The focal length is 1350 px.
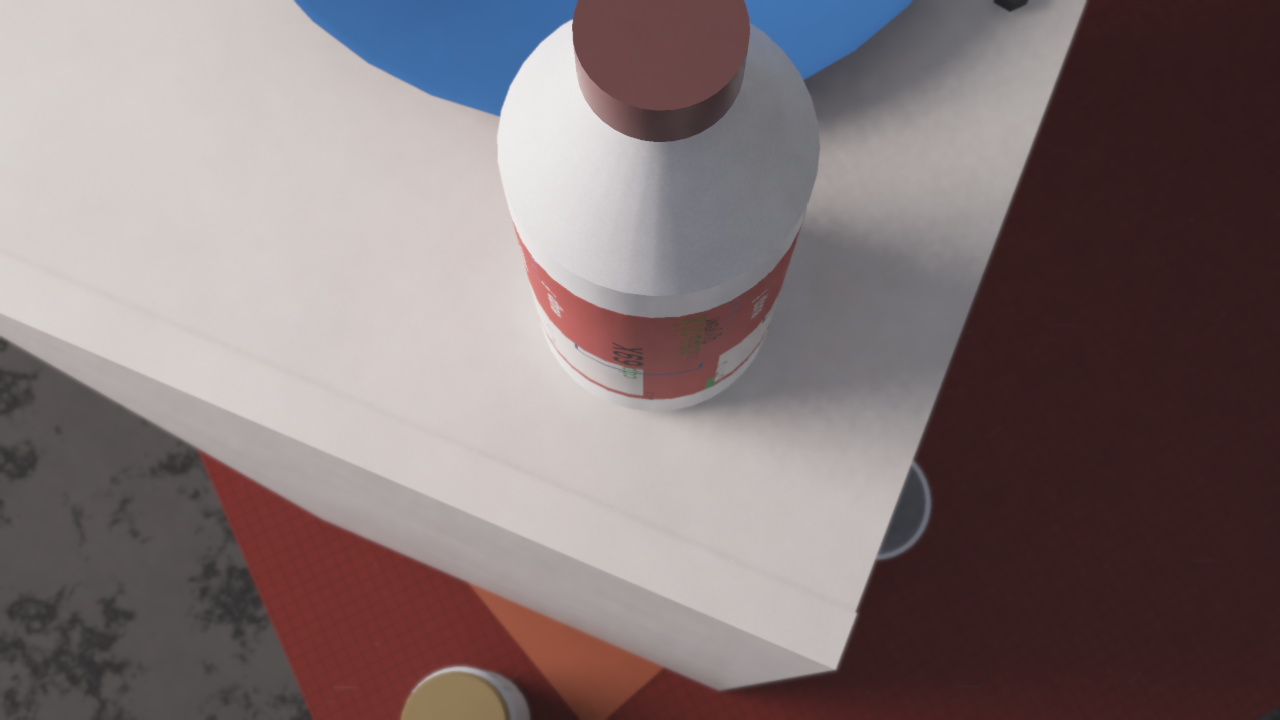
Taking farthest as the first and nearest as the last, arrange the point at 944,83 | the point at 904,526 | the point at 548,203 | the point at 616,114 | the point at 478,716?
the point at 904,526, the point at 478,716, the point at 944,83, the point at 548,203, the point at 616,114

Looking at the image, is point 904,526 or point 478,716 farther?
point 904,526

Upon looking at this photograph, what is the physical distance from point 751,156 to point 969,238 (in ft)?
0.488

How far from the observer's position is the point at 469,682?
0.803m

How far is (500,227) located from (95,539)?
1467 millimetres

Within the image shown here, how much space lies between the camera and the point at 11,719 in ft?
5.334

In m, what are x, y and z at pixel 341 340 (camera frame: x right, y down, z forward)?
(-0.083, -0.005, 0.376)

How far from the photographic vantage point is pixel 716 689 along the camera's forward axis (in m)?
0.920

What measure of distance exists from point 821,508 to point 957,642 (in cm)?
60.9

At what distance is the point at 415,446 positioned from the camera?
0.368 metres

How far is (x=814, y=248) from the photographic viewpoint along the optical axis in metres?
0.382

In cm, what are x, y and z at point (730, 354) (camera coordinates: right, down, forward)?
(2.2, -0.1, 33.2)

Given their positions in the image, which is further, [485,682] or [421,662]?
[421,662]

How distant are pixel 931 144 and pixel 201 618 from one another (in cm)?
145.9

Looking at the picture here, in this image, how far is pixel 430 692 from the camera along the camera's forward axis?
0.801 m

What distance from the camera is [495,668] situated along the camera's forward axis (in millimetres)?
925

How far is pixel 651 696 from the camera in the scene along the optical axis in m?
0.920
